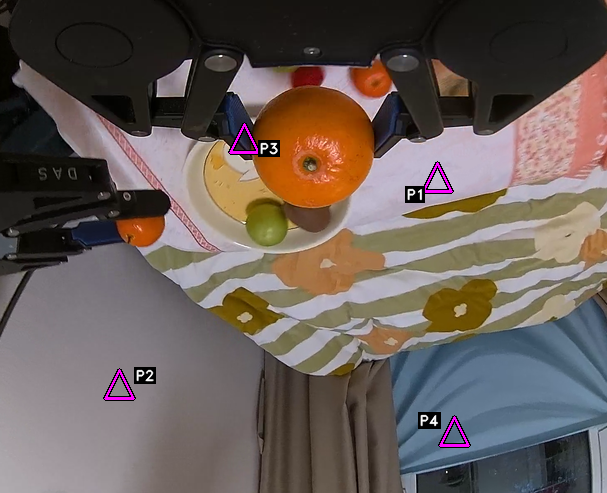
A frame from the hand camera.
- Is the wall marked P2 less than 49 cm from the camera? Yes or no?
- No
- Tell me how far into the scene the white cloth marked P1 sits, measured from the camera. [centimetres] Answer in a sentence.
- It's roughly 34.3 cm from the lens.
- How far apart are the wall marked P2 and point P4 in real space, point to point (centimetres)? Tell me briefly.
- Roughly 133.2 cm.
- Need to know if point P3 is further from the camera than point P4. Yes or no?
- No
